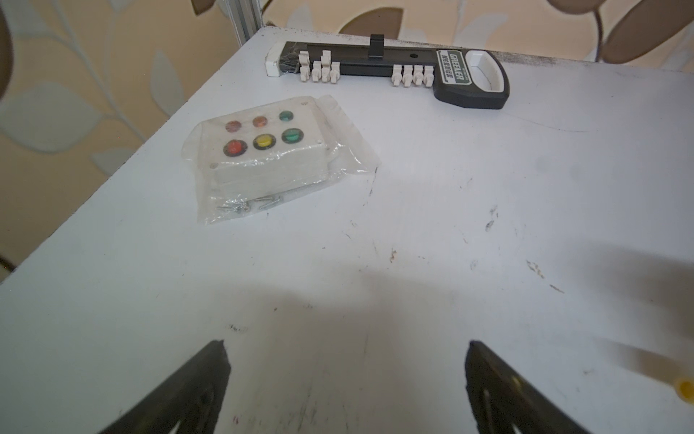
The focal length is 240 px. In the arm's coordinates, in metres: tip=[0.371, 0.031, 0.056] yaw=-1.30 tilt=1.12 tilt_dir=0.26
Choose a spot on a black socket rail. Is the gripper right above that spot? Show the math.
Black socket rail: pixel (387, 68)
Going straight down, the gripper lands at: (344, 370)
Error right in the image: about 0.049 m
Error up in the image: about 0.284 m
Image right, in the arm's axes = (cos(yaw), sin(yaw)) = (cos(-1.30), sin(-1.30)) = (0.267, -0.964)
Image up, in the arm's axes = (-sin(yaw), cos(yaw)) = (0.964, 0.267)
Move = error right * image right + error up * image up = 0.049 * (0.267, -0.964) + 0.284 * (0.964, 0.267) = (0.287, 0.029) m
Goal = tip + move = (0.371, 0.031) + (0.287, 0.029) = (0.658, 0.060) m
Distance to move = sqrt(0.287^2 + 0.029^2) = 0.288 m
Lined up (within 0.02 m)? 0.288 >= 0.02, so no
